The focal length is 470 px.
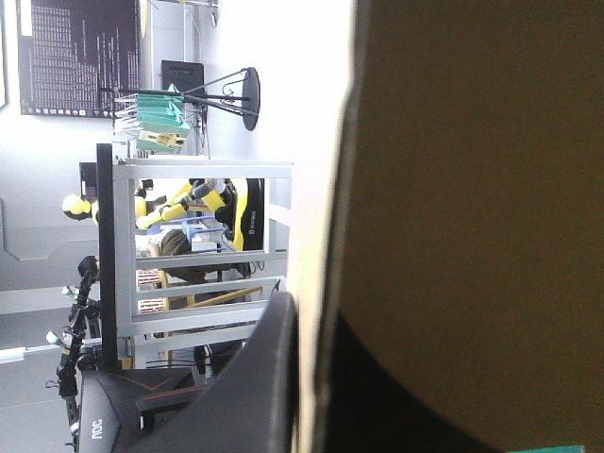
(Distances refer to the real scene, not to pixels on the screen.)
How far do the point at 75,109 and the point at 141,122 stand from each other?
1875 mm

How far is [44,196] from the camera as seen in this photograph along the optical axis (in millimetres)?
4435

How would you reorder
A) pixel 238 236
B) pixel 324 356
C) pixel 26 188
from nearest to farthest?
pixel 324 356 → pixel 238 236 → pixel 26 188

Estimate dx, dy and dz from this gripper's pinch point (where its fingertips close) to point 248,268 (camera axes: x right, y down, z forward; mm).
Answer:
(-315, 380, 2823)

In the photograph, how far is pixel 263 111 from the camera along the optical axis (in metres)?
3.184

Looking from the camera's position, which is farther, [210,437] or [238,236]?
[238,236]

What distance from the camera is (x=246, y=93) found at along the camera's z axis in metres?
3.472

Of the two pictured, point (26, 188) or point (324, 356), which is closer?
point (324, 356)

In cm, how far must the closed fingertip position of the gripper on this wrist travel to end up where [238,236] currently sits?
289.7

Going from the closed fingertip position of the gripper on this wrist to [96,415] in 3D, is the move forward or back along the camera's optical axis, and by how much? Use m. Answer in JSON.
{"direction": "forward", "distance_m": 1.078}

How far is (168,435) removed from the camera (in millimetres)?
62

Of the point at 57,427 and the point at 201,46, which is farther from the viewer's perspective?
the point at 201,46

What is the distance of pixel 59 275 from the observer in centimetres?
449.3

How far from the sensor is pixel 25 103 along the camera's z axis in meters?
4.388

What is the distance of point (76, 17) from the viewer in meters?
4.427

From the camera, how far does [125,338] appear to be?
147.2 cm

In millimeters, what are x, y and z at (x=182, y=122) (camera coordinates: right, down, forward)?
(-773, -544, 3128)

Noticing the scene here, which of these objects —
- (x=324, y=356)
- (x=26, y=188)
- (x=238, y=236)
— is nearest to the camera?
(x=324, y=356)

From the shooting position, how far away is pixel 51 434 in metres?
3.154

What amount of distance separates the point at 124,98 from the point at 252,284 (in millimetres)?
1785

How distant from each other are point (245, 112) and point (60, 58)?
2.234 m

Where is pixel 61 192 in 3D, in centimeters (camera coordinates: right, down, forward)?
(-224.6, -10.0, 447.3)

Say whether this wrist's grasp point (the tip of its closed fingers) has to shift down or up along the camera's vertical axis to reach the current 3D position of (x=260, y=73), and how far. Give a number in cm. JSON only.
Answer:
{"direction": "up", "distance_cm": 92.9}

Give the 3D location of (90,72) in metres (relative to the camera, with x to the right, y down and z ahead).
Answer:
(-2.008, -1.269, 4.546)

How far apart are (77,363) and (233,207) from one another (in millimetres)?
1702

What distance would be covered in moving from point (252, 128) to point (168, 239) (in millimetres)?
1022

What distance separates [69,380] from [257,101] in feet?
7.240
